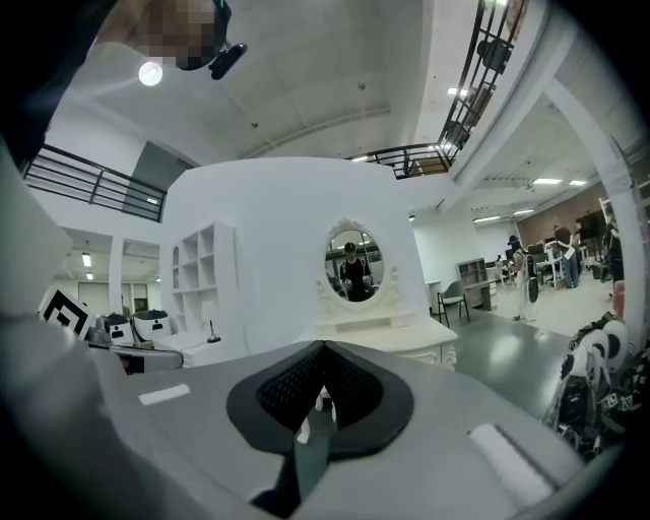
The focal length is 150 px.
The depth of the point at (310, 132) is three hundred eighty-seven centimetres.
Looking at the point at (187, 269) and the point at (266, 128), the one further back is the point at (266, 128).
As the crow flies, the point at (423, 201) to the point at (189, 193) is four hundred fifty-two centimetres.
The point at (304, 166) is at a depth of one hundred thirty-six centimetres.
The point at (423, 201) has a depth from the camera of three hundred five centimetres.
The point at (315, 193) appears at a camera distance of one hundred twenty-nine centimetres.
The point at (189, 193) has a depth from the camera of one hundred seventy-five centimetres.
